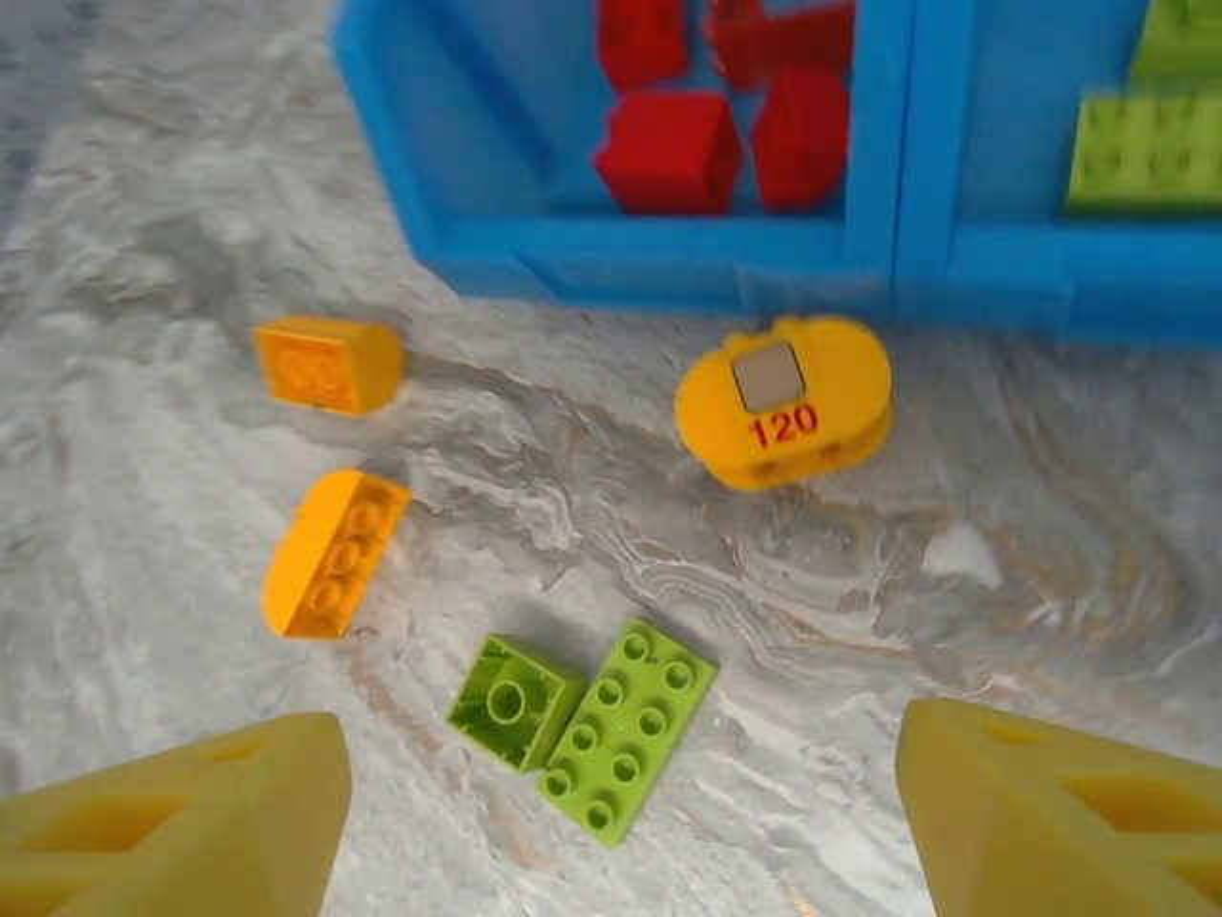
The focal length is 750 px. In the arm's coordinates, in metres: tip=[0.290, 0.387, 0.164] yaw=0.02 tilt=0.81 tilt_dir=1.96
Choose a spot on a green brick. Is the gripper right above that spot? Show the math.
Green brick: pixel (638, 705)
Going straight down, the gripper lands at: (796, 710)
Error right in the image ≈ -0.047 m
Error up in the image ≈ 0.002 m
Image right, in the arm's axes = (cos(yaw), sin(yaw)) = (cos(0.02), sin(0.02)) = (1.000, 0.020)
Image up, in the arm's axes = (-sin(yaw), cos(yaw)) = (-0.020, 1.000)
Move = error right · image right + error up · image up = -0.047 · (1.000, 0.020) + 0.002 · (-0.020, 1.000) = (-0.047, 0.001) m
Target = tip + move = (0.290, 0.387) + (-0.047, 0.001) = (0.243, 0.388) m
Distance to move = √((-0.047)² + 0.001²) = 0.047 m
Lined up (within 0.02 m)? 0.047 ≥ 0.02, so no
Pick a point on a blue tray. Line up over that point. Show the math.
Blue tray: pixel (482, 96)
Going straight down, the gripper lands at: (796, 710)
Error right in the image ≈ -0.078 m
Error up in the image ≈ 0.201 m
Image right, in the arm's axes = (cos(yaw), sin(yaw)) = (cos(0.02), sin(0.02)) = (1.000, 0.020)
Image up, in the arm's axes = (-sin(yaw), cos(yaw)) = (-0.020, 1.000)
Move = error right · image right + error up · image up = -0.078 · (1.000, 0.020) + 0.201 · (-0.020, 1.000) = (-0.082, 0.199) m
Target = tip + move = (0.290, 0.387) + (-0.082, 0.199) = (0.208, 0.586) m
Distance to move = √((-0.082)² + 0.199²) = 0.215 m
Lined up to begin with (within 0.02 m)? 0.215 ≥ 0.02, so no
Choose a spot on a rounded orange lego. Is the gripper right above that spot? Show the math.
Rounded orange lego: pixel (787, 405)
Going straight down, the gripper lands at: (796, 710)
Error right in the image ≈ 0.010 m
Error up in the image ≈ 0.085 m
Image right, in the arm's axes = (cos(yaw), sin(yaw)) = (cos(0.02), sin(0.02)) = (1.000, 0.020)
Image up, in the arm's axes = (-sin(yaw), cos(yaw)) = (-0.020, 1.000)
Move = error right · image right + error up · image up = 0.010 · (1.000, 0.020) + 0.085 · (-0.020, 1.000) = (0.008, 0.085) m
Target = tip + move = (0.290, 0.387) + (0.008, 0.085) = (0.298, 0.472) m
Distance to move = √(0.008² + 0.085²) = 0.085 m
Lined up (within 0.02 m)? 0.085 ≥ 0.02, so no
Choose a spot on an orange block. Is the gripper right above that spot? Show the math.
Orange block: pixel (333, 363)
Going straight down, the gripper lands at: (796, 710)
Error right in the image ≈ -0.157 m
Error up in the image ≈ 0.128 m
Image right, in the arm's axes = (cos(yaw), sin(yaw)) = (cos(0.02), sin(0.02)) = (1.000, 0.020)
Image up, in the arm's axes = (-sin(yaw), cos(yaw)) = (-0.020, 1.000)
Move = error right · image right + error up · image up = -0.157 · (1.000, 0.020) + 0.128 · (-0.020, 1.000) = (-0.160, 0.125) m
Target = tip + move = (0.290, 0.387) + (-0.160, 0.125) = (0.130, 0.512) m
Distance to move = √((-0.160)² + 0.125²) = 0.203 m
Lined up (within 0.02 m)? 0.203 ≥ 0.02, so no
